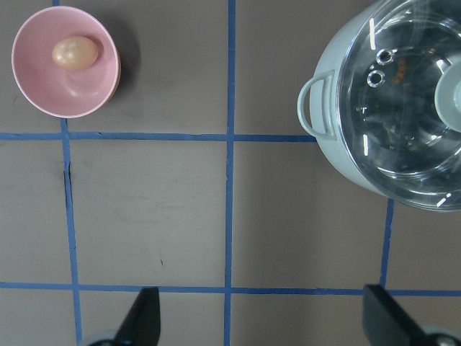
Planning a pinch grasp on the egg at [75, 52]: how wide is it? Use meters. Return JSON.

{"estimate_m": 0.059}

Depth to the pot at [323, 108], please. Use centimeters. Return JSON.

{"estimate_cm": 36.2}

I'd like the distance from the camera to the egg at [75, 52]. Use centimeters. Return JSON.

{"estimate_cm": 43.6}

